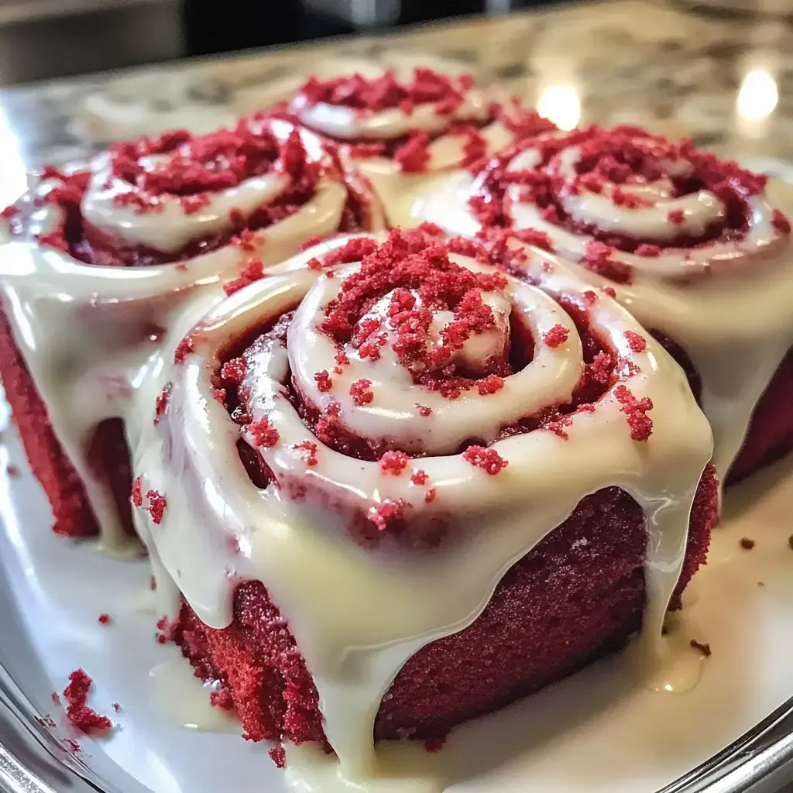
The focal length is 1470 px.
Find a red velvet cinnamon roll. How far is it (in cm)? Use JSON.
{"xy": [414, 488], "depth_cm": 22.1}
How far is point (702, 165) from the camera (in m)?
0.292
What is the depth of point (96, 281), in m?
0.265
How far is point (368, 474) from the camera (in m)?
0.223
